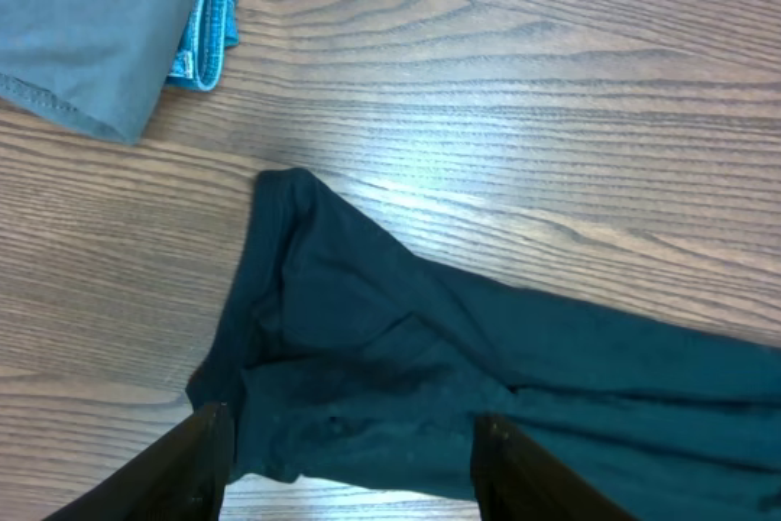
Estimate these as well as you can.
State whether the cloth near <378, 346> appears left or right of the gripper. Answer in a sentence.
To bring the tool in line with the cloth near <378, 346>, nudge it right.
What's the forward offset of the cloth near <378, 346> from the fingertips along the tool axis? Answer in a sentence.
Moving straight along its axis, the tool tip reaches the level of the cloth near <378, 346> after 7.2 inches.
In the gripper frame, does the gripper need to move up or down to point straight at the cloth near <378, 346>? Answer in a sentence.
In the gripper's own frame, pointing straight at the cloth near <378, 346> requires the gripper to move down.
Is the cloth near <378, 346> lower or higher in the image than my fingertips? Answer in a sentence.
In the image, the cloth near <378, 346> appears higher than the fingertips.
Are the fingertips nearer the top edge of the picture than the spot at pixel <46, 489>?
Yes.
